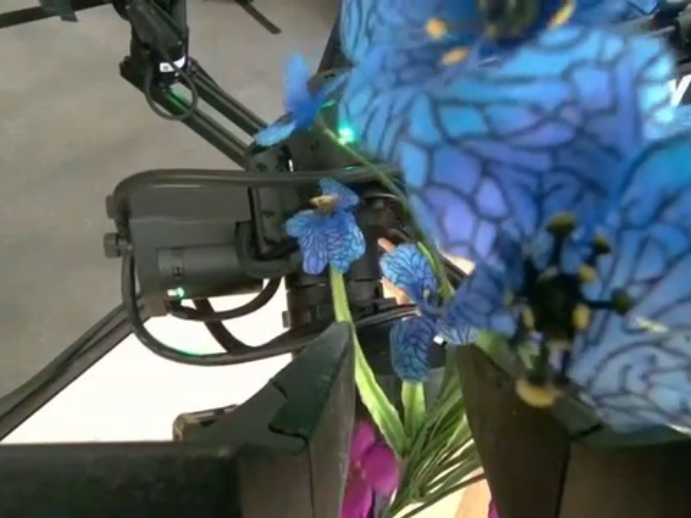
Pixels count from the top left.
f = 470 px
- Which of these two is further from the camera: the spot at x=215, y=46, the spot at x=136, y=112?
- The spot at x=215, y=46
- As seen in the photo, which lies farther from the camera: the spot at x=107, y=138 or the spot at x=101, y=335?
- The spot at x=107, y=138
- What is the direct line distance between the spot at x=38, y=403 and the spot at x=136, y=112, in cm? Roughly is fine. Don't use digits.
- One hundred fifty-eight centimetres
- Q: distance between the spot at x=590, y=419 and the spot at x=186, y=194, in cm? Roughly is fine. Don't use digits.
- Twenty-one centimetres
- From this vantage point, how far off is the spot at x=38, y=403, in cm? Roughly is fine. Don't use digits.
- Thirty-eight centimetres
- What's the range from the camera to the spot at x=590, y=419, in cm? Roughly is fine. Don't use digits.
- Six centimetres
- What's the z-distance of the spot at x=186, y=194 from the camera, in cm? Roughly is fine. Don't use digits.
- Twenty-three centimetres
